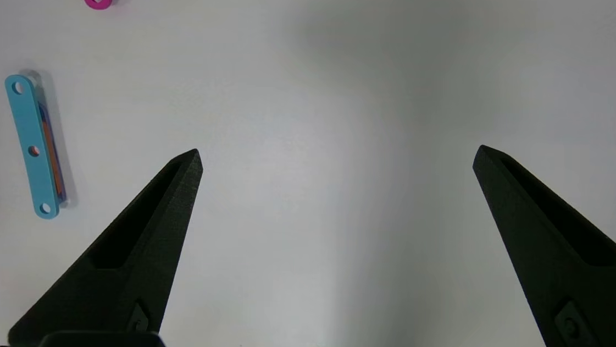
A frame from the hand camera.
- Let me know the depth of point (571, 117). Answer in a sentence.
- It's 267 mm away.
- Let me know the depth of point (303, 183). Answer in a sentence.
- It's 294 mm away.
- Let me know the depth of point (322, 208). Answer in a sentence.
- It's 299 mm away.
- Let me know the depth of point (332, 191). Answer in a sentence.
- It's 295 mm away.
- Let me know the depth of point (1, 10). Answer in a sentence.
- It's 269 mm away.
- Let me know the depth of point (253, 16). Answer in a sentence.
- It's 259 mm away.
